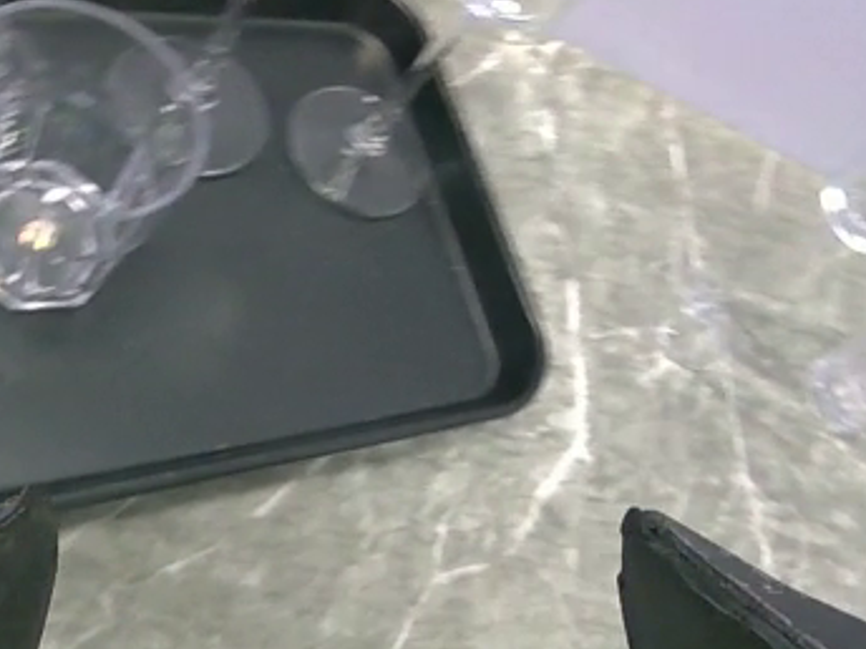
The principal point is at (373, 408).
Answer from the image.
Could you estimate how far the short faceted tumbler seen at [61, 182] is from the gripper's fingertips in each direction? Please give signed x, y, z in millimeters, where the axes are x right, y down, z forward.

(-122, -110, 252)

